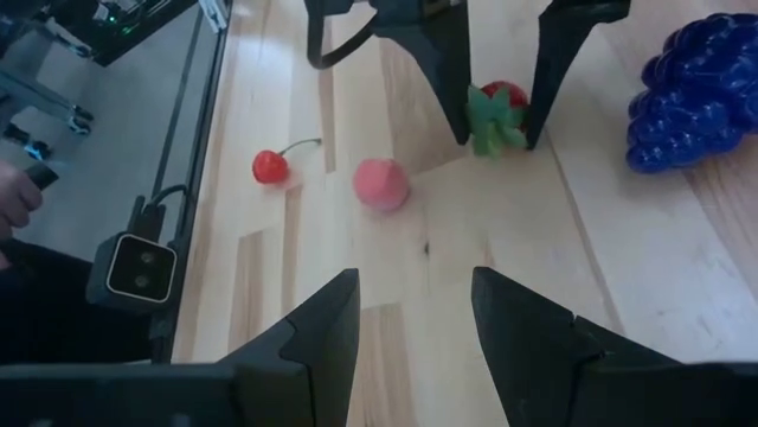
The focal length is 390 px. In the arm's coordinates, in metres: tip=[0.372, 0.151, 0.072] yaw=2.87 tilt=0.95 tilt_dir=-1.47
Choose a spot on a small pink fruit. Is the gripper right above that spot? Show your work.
Small pink fruit: at (380, 179)
Spot straight below the gripper: (488, 336)
Error right in the image ≈ -0.042 m
Error up in the image ≈ 0.084 m
Image right, in the arm's axes = (cos(yaw), sin(yaw)) = (cos(2.87), sin(2.87)) = (-0.963, 0.268)
Image up, in the arm's axes = (-sin(yaw), cos(yaw)) = (-0.268, -0.963)
Move = error right × image right + error up × image up = -0.042 × (-0.963, 0.268) + 0.084 × (-0.268, -0.963) = (0.018, -0.092) m
Target = tip + move = (0.372, 0.151) + (0.018, -0.092) = (0.390, 0.059) m
Length of the move = √(0.018² + (-0.092)²) = 0.094 m
Lined up (within 0.02 m)? 0.094 ≥ 0.02, so no
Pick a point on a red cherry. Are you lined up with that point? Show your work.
Red cherry: at (269, 164)
Spot straight below the gripper: (488, 336)
Error right in the image ≈ -0.134 m
Error up in the image ≈ 0.129 m
Image right, in the arm's axes = (cos(yaw), sin(yaw)) = (cos(2.87), sin(2.87)) = (-0.963, 0.268)
Image up, in the arm's axes = (-sin(yaw), cos(yaw)) = (-0.268, -0.963)
Move = error right × image right + error up × image up = -0.134 × (-0.963, 0.268) + 0.129 × (-0.268, -0.963) = (0.094, -0.160) m
Target = tip + move = (0.372, 0.151) + (0.094, -0.160) = (0.466, -0.009) m
Length of the move = √(0.094² + (-0.160)²) = 0.186 m
Lined up (within 0.02 m)? 0.186 ≥ 0.02, so no
